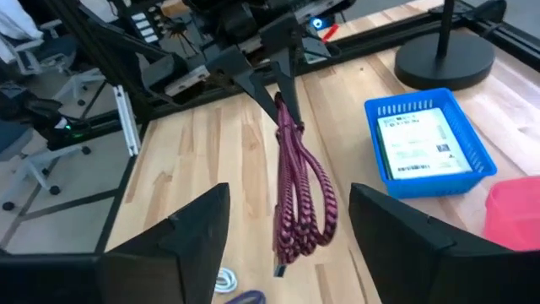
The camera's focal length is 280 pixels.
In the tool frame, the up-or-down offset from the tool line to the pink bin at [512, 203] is 9.1 centimetres down.
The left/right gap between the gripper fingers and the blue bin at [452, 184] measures 19.7 centimetres right.
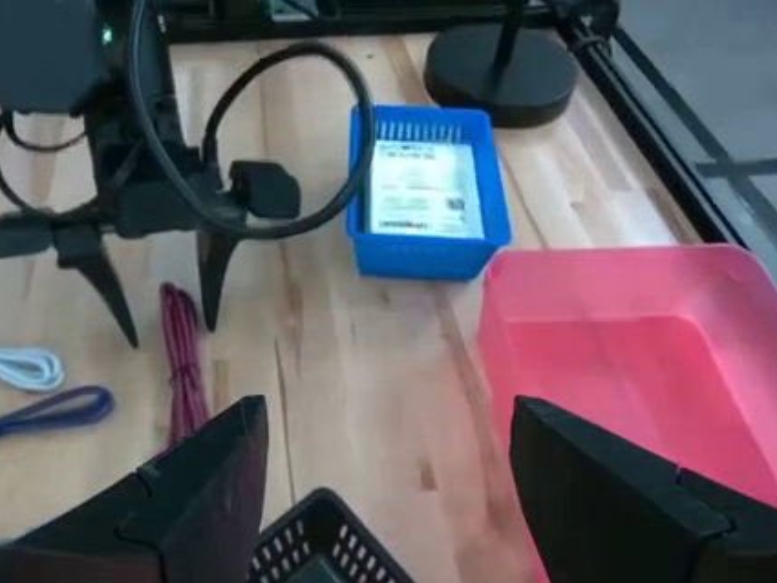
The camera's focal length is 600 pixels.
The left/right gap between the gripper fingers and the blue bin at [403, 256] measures 3.1 centimetres right.
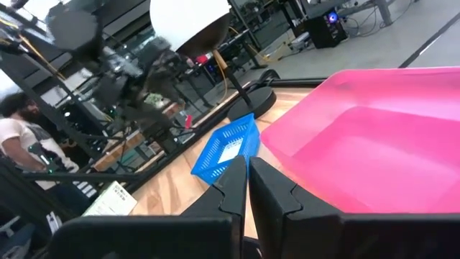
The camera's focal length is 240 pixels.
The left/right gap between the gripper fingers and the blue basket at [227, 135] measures 1.4 centimetres left.
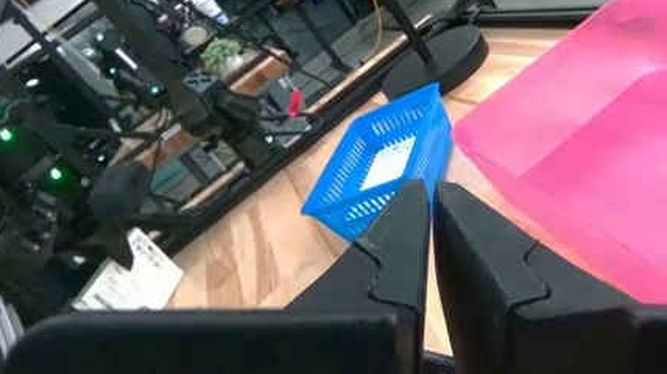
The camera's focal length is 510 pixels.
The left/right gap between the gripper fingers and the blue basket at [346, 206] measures 4.7 centimetres left.
